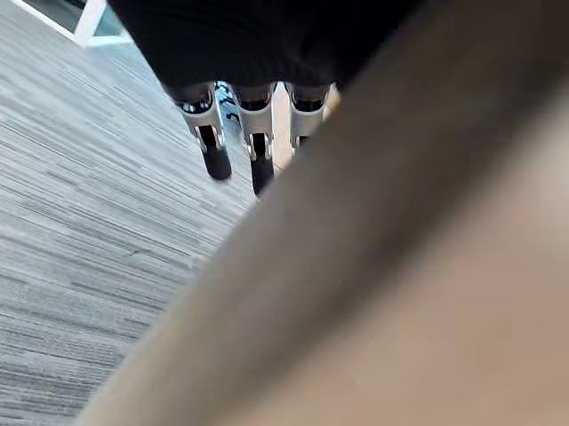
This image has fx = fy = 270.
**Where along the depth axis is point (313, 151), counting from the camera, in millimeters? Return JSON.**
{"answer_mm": 68}

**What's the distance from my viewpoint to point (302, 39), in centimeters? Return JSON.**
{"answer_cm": 5.4}

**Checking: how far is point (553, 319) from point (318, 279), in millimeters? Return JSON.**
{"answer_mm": 47}

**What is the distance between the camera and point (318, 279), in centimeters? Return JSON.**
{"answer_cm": 6.5}

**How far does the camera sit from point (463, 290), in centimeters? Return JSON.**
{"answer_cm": 5.5}

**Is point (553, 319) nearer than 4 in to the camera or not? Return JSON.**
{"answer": true}

